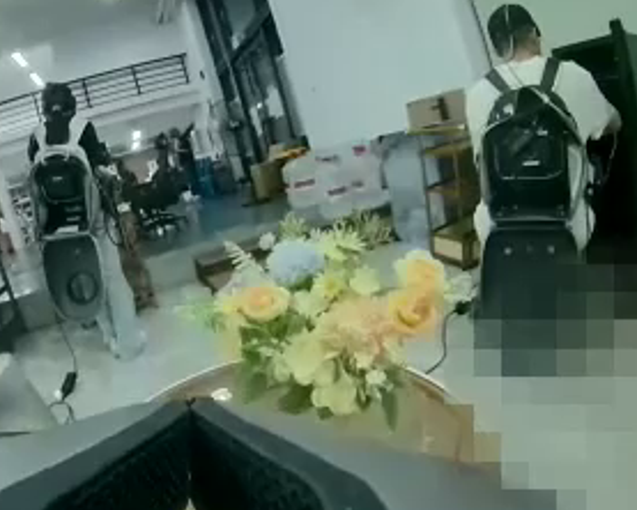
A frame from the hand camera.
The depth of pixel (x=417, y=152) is 2.28 meters.
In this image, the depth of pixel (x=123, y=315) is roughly 1.59 meters.
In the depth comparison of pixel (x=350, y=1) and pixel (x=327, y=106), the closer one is pixel (x=350, y=1).
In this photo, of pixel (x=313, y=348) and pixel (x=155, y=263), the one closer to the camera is pixel (x=313, y=348).
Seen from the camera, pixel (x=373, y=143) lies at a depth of 3.10 meters.
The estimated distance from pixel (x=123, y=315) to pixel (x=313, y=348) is 1.65 meters.
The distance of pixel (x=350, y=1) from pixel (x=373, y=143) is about 1.33 meters.
